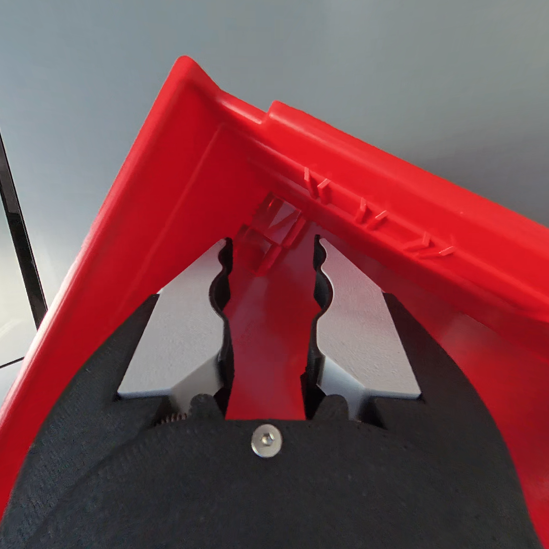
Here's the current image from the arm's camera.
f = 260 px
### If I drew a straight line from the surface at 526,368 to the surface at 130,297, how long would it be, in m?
0.205

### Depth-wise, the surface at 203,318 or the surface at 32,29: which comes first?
surface at 203,318

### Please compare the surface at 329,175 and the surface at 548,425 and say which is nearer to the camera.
surface at 329,175

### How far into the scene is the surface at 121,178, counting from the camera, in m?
0.082

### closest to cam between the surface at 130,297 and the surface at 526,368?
surface at 130,297

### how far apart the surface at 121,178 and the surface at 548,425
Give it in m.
0.229

